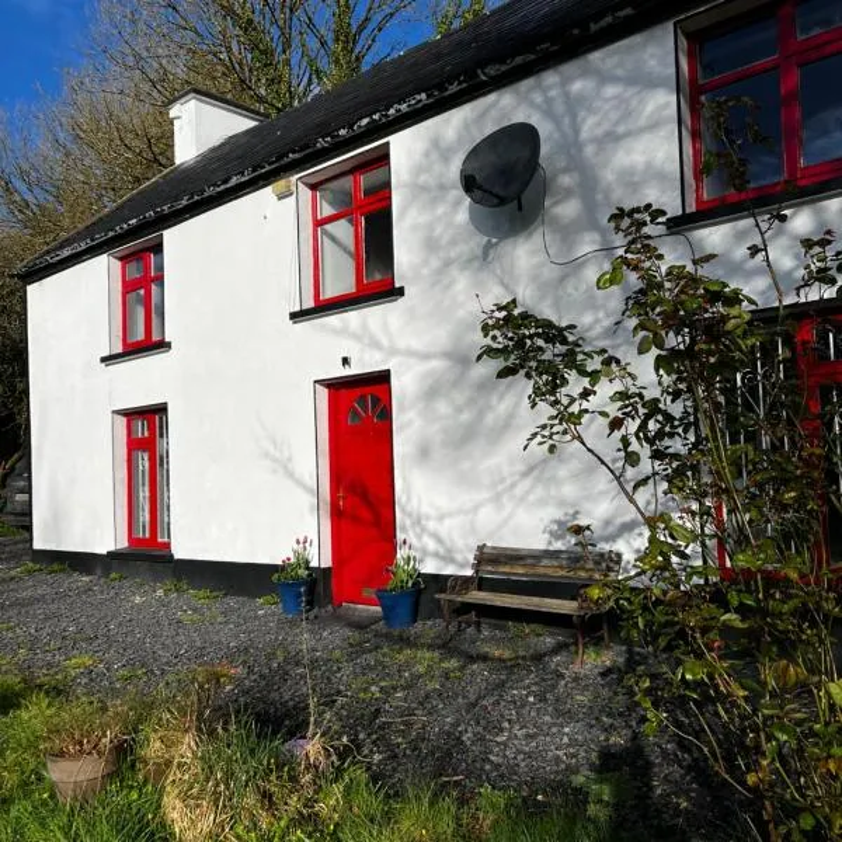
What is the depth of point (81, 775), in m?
3.570
